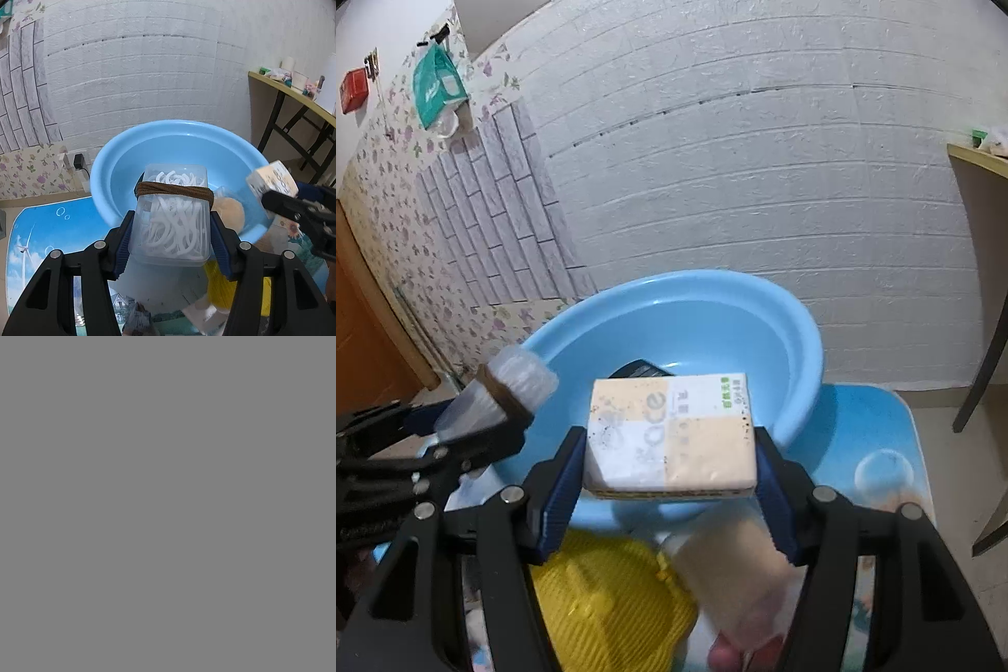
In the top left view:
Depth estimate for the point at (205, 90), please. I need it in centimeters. That's 63.4cm.
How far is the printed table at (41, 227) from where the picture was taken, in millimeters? I'd say 207mm.
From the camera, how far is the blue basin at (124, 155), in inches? About 9.9in from the camera.
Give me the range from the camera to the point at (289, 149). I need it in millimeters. Close to 1095mm.
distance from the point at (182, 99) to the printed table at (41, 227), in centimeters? Approximately 66.7cm.
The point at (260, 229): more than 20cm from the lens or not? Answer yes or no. No.
